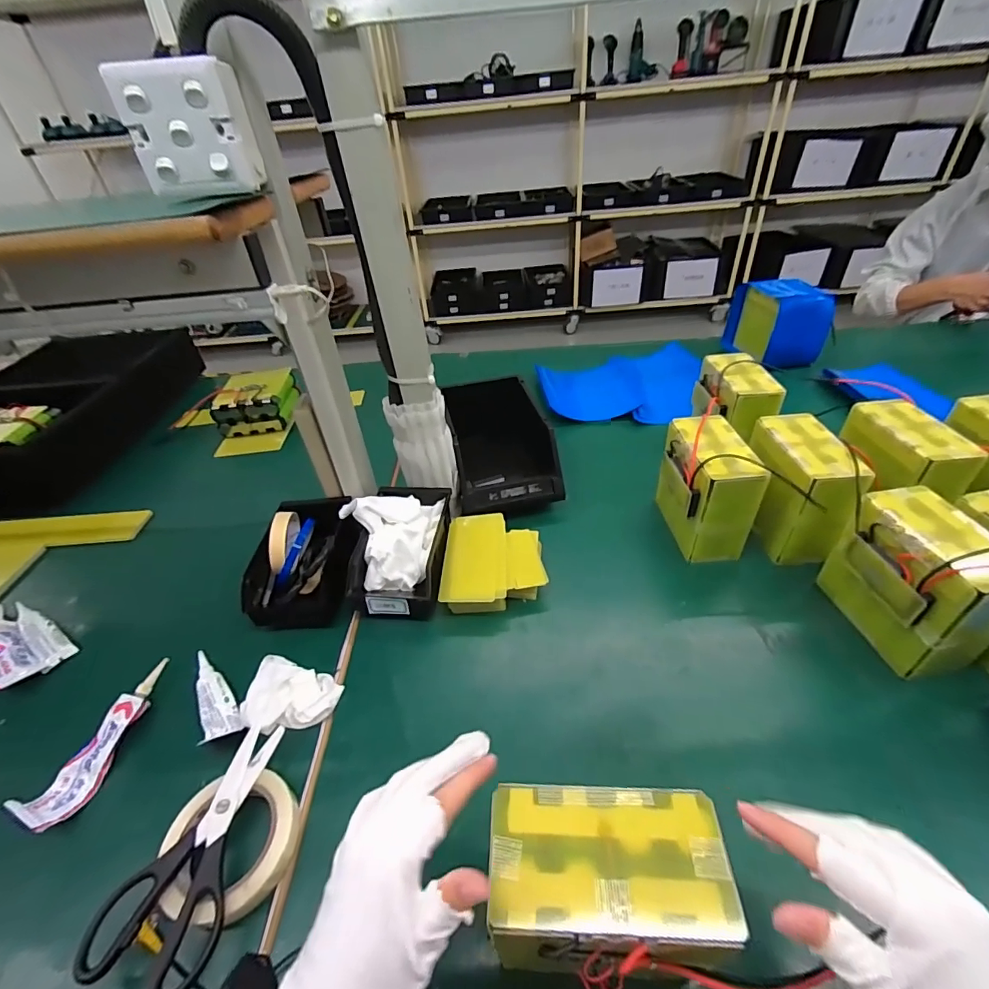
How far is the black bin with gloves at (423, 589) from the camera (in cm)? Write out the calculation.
Endpoints: (396, 486), (396, 618)
True size ≈ 17.6 cm
Size in the image = 618 - 486 = 132 px
Focal length ≈ 470 px
Distance = focal length × true size / size in the image = 470 × 17.6 / 132 = 62.7 cm
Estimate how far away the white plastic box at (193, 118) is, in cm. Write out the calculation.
Endpoints: (99, 66), (265, 184)
True size ≈ 16.8 cm
Size in the image = √((265 - 99)² + (184 - 66)²) = 204 px
Distance = focal length × true size / size in the image = 470 × 16.8 / 204 = 38.7 cm
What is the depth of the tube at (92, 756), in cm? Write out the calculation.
Endpoints: (7, 812), (169, 660)
True size ≈ 23.4 cm
Size in the image = √((169 - 7)² + (812 - 660)²) = 222 px
Distance = focal length × true size / size in the image = 470 × 23.4 / 222 = 49.5 cm
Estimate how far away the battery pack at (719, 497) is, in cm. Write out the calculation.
Endpoints: (715, 413), (715, 561)
True size ≈ 20.3 cm
Size in the image = 561 - 413 = 148 px
Distance = focal length × true size / size in the image = 470 × 20.3 / 148 = 64.5 cm
